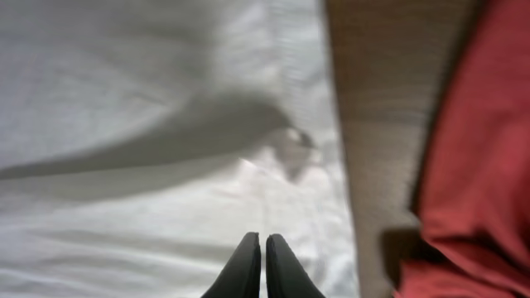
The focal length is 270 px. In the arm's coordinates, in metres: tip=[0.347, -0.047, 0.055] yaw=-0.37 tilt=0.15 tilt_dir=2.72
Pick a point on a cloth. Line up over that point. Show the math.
Cloth: at (170, 144)
Going straight down, the gripper lands at: (279, 162)
Offset right in the picture ≈ -0.066 m
Offset up in the picture ≈ 0.007 m
Picture right, in the arm's axes = (cos(yaw), sin(yaw)) = (cos(-0.37), sin(-0.37)) = (0.932, -0.362)
Picture up, in the arm's axes = (-sin(yaw), cos(yaw)) = (0.362, 0.932)
Move = offset right × picture right + offset up × picture up = -0.066 × (0.932, -0.362) + 0.007 × (0.362, 0.932) = (-0.059, 0.030) m
New position = tip + move = (0.347, -0.047) + (-0.059, 0.030) = (0.288, -0.017) m
Distance to move = √((-0.059)² + 0.030²) = 0.066 m
Lined up already (within 0.02 m)? 0.066 ≥ 0.02, so no
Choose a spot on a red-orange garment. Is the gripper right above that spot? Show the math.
Red-orange garment: at (475, 187)
Going straight down, the gripper lands at: (279, 162)
Offset right in the picture ≈ 0.096 m
Offset up in the picture ≈ 0.002 m
Picture right, in the arm's axes = (cos(yaw), sin(yaw)) = (cos(-0.37), sin(-0.37)) = (0.932, -0.362)
Picture up, in the arm's axes = (-sin(yaw), cos(yaw)) = (0.362, 0.932)
Move = offset right × picture right + offset up × picture up = 0.096 × (0.932, -0.362) + 0.002 × (0.362, 0.932) = (0.090, -0.033) m
New position = tip + move = (0.347, -0.047) + (0.090, -0.033) = (0.437, -0.080) m
Distance to move = √(0.090² + (-0.033)²) = 0.096 m
Lined up (within 0.02 m)? 0.096 ≥ 0.02, so no
